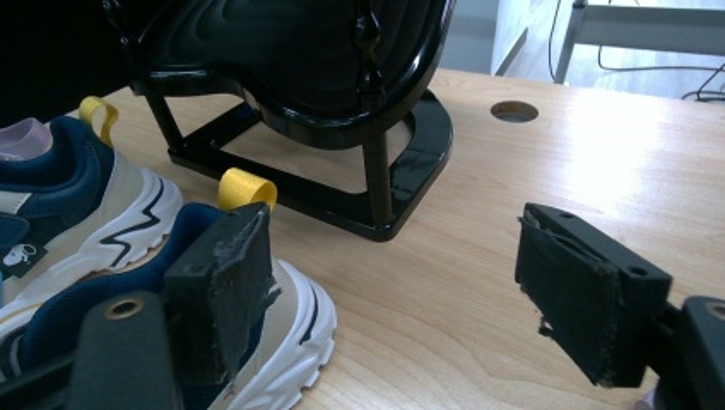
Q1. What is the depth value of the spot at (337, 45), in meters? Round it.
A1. 0.26 m

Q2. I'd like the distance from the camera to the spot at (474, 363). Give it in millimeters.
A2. 208 mm

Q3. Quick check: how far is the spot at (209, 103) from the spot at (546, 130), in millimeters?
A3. 411 mm

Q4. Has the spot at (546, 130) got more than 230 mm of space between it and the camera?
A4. yes

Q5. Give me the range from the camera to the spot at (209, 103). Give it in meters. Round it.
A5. 0.49 m

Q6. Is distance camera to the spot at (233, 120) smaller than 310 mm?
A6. no

